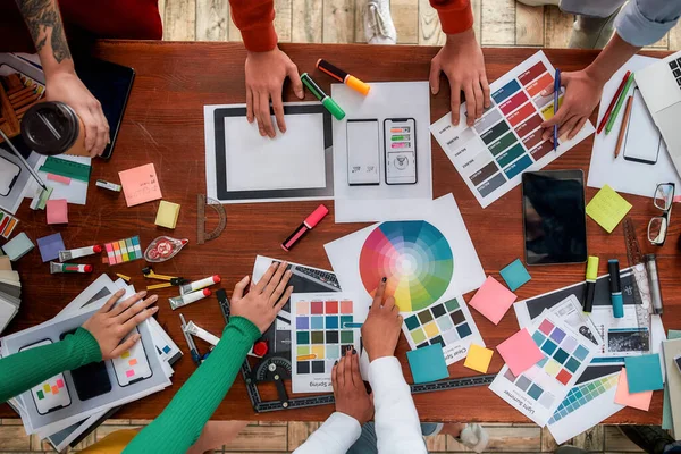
The straight-line distance between the blue pen at (556, 104) and the eyeglasses at (666, 213) is 32 cm.
The blue pen at (556, 104) is at a depth of 141 cm.
The real width of the printed color swatch card at (505, 133) is roughly 21 cm.
The true length of the eyeglasses, not its pixel size, is 13 cm.
The length of the blue pen at (556, 104) is about 17 cm.
